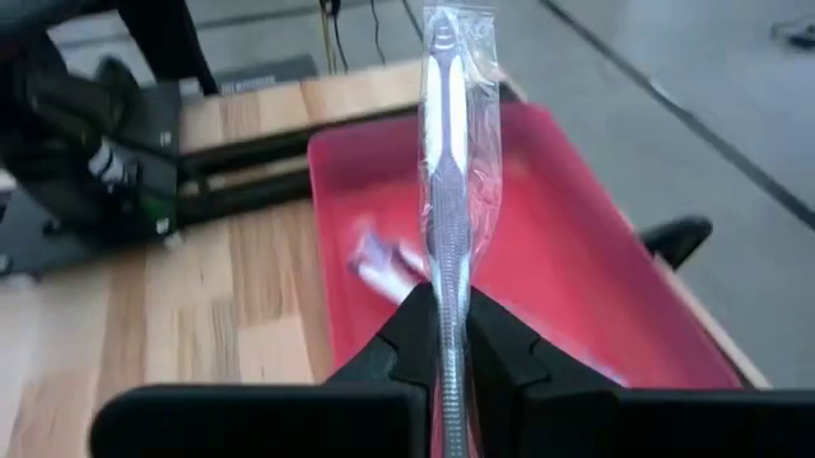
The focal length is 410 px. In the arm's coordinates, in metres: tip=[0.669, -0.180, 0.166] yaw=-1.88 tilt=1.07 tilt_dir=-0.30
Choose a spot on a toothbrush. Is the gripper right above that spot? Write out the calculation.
Toothbrush: pixel (446, 158)
Spot straight below the gripper: (447, 300)
Error right in the image ≈ 0.000 m
Error up in the image ≈ 0.035 m
Image right, in the arm's axes = (cos(yaw), sin(yaw)) = (cos(-1.88), sin(-1.88)) = (-0.304, -0.953)
Image up, in the arm's axes = (-sin(yaw), cos(yaw)) = (0.953, -0.304)
Move = error right * image right + error up * image up = 0.000 * (-0.304, -0.953) + 0.035 * (0.953, -0.304) = (0.033, -0.011) m
Goal = tip + move = (0.669, -0.180) + (0.033, -0.011) = (0.702, -0.191) m
Distance to move = sqrt(0.033^2 + (-0.011)^2) = 0.035 m
Lined up (within 0.02 m)? 0.035 >= 0.02, so no
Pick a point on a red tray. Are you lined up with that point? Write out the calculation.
Red tray: pixel (567, 271)
Spot straight below the gripper: (447, 300)
Error right in the image ≈ 0.104 m
Error up in the image ≈ 0.119 m
Image right, in the arm's axes = (cos(yaw), sin(yaw)) = (cos(-1.88), sin(-1.88)) = (-0.304, -0.953)
Image up, in the arm's axes = (-sin(yaw), cos(yaw)) = (0.953, -0.304)
Move = error right * image right + error up * image up = 0.104 * (-0.304, -0.953) + 0.119 * (0.953, -0.304) = (0.082, -0.135) m
Goal = tip + move = (0.669, -0.180) + (0.082, -0.135) = (0.751, -0.315) m
Distance to move = sqrt(0.082^2 + (-0.135)^2) = 0.158 m
Lined up (within 0.02 m)? 0.158 >= 0.02, so no
